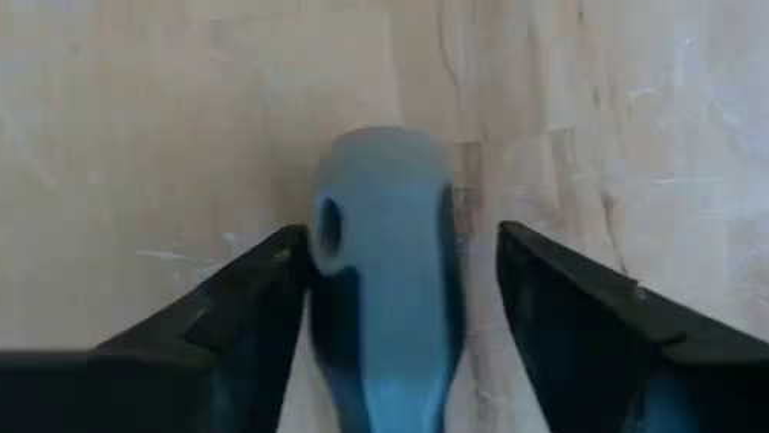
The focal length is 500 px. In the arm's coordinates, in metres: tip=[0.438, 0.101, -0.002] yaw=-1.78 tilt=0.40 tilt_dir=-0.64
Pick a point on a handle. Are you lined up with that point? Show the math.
Handle: pixel (384, 271)
Where the gripper would land: (402, 245)
Gap right in the image ≈ -0.008 m
Gap up in the image ≈ -0.002 m
Image right, in the arm's axes = (cos(yaw), sin(yaw)) = (cos(-1.78), sin(-1.78)) = (-0.208, -0.978)
Image up, in the arm's axes = (-sin(yaw), cos(yaw)) = (0.978, -0.208)
Move = gap right · image right + gap up · image up = -0.008 · (-0.208, -0.978) + (-0.002) · (0.978, -0.208) = (0.000, 0.008) m
Target = tip + move = (0.438, 0.101) + (0.000, 0.008) = (0.438, 0.109) m
Distance to move = √(0.000² + 0.008²) = 0.008 m
Lined up (within 0.02 m)? 0.008 < 0.02, so yes
